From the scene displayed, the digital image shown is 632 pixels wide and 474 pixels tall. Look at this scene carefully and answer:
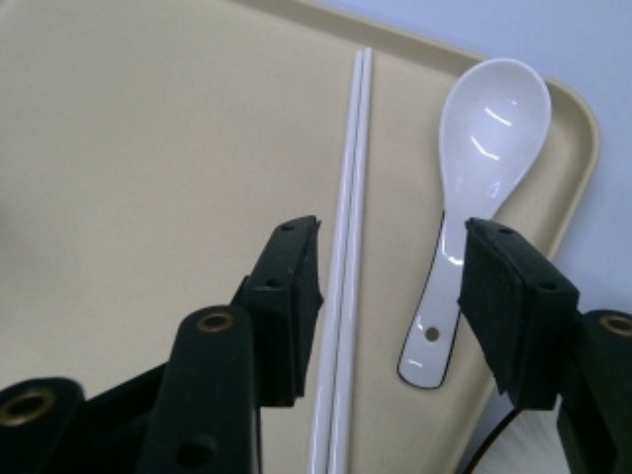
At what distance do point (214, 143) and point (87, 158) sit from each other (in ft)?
0.231

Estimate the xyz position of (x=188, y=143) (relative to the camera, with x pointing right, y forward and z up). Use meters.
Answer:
(-0.066, 0.230, 0.049)

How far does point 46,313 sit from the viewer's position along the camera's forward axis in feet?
0.727

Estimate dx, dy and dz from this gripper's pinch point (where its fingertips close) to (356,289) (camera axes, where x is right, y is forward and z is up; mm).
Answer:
(0, 83, -17)

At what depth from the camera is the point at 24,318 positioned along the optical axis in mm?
223

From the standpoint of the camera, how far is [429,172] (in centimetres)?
20.2

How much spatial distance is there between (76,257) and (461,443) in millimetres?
201

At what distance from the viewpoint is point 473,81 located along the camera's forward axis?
0.195 meters

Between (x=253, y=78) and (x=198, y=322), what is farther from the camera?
(x=253, y=78)

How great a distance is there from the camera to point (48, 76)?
259mm

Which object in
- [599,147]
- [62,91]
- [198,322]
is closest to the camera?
[198,322]

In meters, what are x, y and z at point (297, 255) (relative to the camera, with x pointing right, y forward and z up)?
(-0.004, 0.088, -0.004)

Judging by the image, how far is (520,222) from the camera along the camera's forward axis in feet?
0.614

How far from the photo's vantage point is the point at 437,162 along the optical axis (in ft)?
0.664

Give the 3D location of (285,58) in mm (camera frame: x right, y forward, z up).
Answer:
(-16, 232, 96)

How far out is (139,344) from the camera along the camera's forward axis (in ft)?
0.683

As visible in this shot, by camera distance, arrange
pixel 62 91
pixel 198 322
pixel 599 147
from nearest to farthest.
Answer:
pixel 198 322, pixel 599 147, pixel 62 91

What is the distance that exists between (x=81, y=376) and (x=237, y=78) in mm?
166

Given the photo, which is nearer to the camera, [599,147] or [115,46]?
[599,147]

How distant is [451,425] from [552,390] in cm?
11.5

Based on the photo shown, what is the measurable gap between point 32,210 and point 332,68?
174 mm

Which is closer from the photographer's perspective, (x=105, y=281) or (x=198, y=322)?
(x=198, y=322)

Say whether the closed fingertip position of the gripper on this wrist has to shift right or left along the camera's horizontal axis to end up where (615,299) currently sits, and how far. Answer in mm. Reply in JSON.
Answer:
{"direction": "right", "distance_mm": 108}

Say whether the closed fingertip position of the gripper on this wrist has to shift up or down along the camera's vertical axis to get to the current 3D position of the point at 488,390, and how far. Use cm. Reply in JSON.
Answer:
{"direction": "down", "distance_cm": 5.7}

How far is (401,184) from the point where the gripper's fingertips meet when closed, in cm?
10.0

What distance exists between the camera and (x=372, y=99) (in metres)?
0.217

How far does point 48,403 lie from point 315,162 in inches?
6.67
